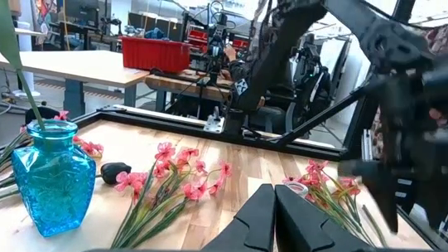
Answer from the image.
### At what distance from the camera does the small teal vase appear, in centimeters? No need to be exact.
approximately 29cm

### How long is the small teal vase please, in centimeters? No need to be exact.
approximately 13cm

